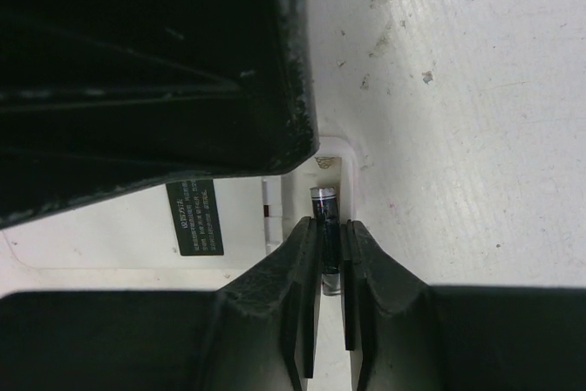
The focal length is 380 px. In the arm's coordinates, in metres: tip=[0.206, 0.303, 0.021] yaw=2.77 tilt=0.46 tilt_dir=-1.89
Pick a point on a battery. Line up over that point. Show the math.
Battery: at (323, 196)
Spot straight below the gripper: (330, 227)
Error right in the picture: about -0.002 m
Error up in the picture: about 0.015 m
Picture right, in the arm's axes = (cos(yaw), sin(yaw)) = (cos(2.77), sin(2.77)) = (-0.932, 0.363)
Picture up, in the arm's axes = (-sin(yaw), cos(yaw)) = (-0.363, -0.932)
Move = error right * picture right + error up * picture up = -0.002 * (-0.932, 0.363) + 0.015 * (-0.363, -0.932) = (-0.004, -0.015) m
Target = tip + move = (0.206, 0.303) + (-0.004, -0.015) = (0.202, 0.288) m
Length of the move = sqrt((-0.004)^2 + (-0.015)^2) = 0.016 m
Lined up already (within 0.02 m)? 0.016 < 0.02, so yes
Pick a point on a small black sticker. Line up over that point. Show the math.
Small black sticker: at (193, 205)
Spot straight below the gripper: (330, 227)
Error right in the picture: about -0.050 m
Error up in the picture: about 0.012 m
Picture right, in the arm's axes = (cos(yaw), sin(yaw)) = (cos(2.77), sin(2.77)) = (-0.932, 0.363)
Picture up, in the arm's axes = (-sin(yaw), cos(yaw)) = (-0.363, -0.932)
Move = error right * picture right + error up * picture up = -0.050 * (-0.932, 0.363) + 0.012 * (-0.363, -0.932) = (0.042, -0.029) m
Target = tip + move = (0.206, 0.303) + (0.042, -0.029) = (0.248, 0.274) m
Length of the move = sqrt(0.042^2 + (-0.029)^2) = 0.051 m
Lined up already (within 0.02 m)? 0.051 >= 0.02, so no
